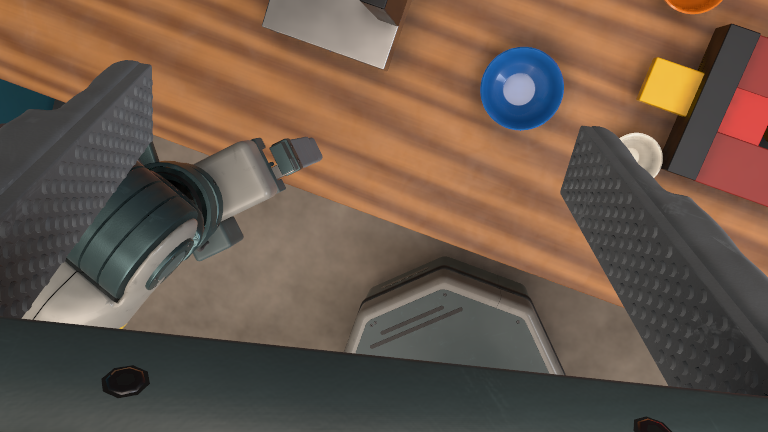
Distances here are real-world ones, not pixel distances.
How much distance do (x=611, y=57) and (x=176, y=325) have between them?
4.961ft

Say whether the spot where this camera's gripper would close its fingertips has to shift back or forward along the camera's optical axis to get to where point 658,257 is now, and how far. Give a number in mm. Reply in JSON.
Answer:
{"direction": "back", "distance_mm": 57}

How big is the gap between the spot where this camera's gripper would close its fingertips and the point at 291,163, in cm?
33.2

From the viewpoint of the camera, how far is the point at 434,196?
984 mm

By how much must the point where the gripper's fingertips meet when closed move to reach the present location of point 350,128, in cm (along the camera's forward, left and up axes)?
(77.5, 4.4, 10.2)

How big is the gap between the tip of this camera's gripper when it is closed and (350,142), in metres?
0.78

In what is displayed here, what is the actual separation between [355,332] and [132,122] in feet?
4.96

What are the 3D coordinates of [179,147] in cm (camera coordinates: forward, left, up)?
(189.8, 57.8, 19.4)

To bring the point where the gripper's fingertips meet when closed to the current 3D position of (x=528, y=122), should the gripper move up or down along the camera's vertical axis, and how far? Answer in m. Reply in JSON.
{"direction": "up", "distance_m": 0.102}

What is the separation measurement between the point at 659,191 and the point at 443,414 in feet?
0.38

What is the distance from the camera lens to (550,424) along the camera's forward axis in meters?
0.07

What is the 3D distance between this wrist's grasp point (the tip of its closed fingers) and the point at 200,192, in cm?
29.4

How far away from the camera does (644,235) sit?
0.16 m

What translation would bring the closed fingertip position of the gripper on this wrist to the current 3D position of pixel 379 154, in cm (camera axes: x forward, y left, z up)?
(77.6, 0.1, 6.4)

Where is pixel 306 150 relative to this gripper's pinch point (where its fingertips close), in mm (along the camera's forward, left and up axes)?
(386, 63, 32)

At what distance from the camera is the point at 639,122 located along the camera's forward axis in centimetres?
93.5

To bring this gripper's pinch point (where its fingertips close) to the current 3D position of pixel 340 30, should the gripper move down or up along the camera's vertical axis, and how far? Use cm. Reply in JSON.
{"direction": "up", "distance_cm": 22.6}

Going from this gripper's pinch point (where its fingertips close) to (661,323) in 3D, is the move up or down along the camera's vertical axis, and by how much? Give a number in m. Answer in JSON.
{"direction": "down", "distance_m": 0.049}

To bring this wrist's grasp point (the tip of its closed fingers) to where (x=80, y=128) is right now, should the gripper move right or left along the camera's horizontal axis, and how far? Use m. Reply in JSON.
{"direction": "left", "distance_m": 0.062}

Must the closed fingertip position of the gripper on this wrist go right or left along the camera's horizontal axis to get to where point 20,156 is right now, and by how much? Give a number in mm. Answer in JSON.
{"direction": "left", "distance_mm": 66}
